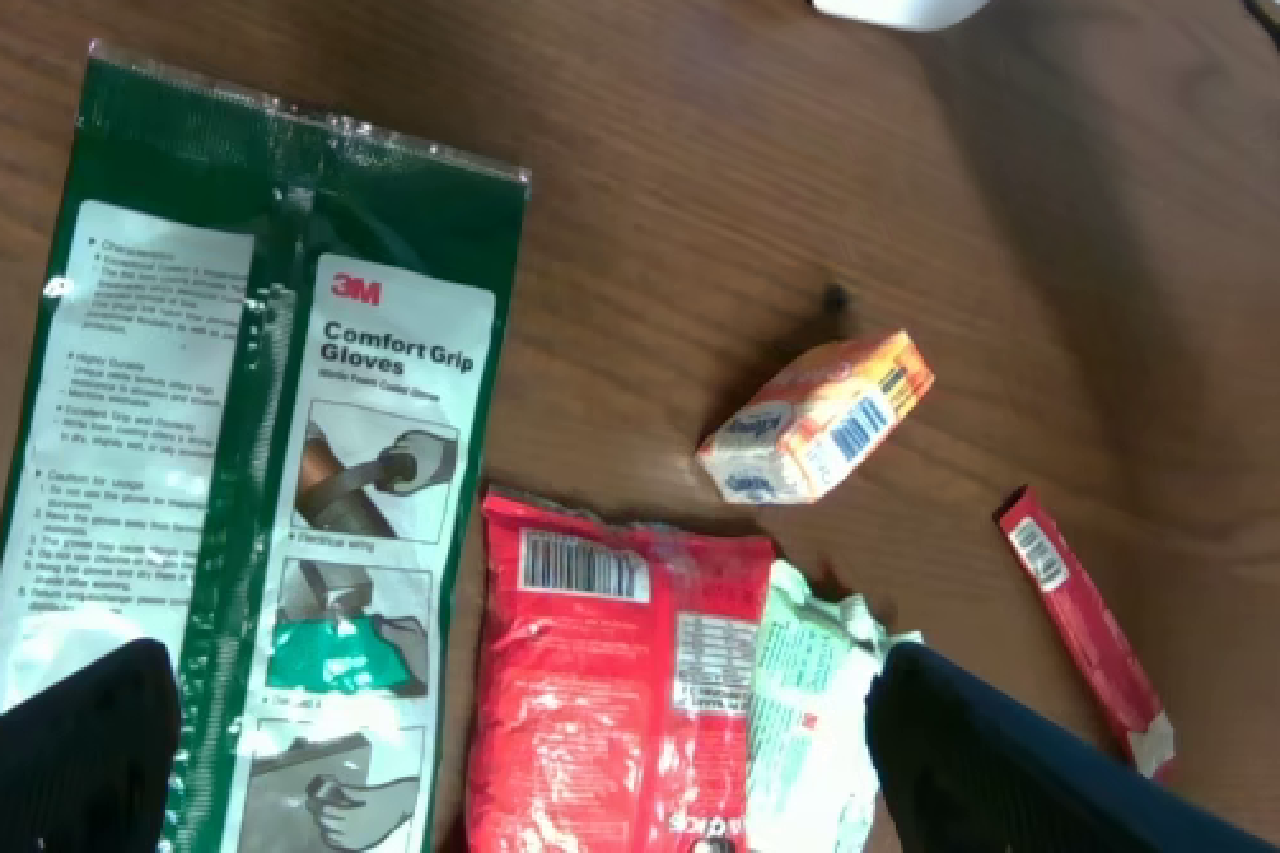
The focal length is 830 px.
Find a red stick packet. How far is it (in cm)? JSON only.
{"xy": [1098, 645], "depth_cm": 37.6}
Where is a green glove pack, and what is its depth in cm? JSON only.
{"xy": [283, 263], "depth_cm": 25.5}
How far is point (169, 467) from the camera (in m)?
0.24
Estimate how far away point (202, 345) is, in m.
0.24
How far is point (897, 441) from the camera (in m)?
0.36
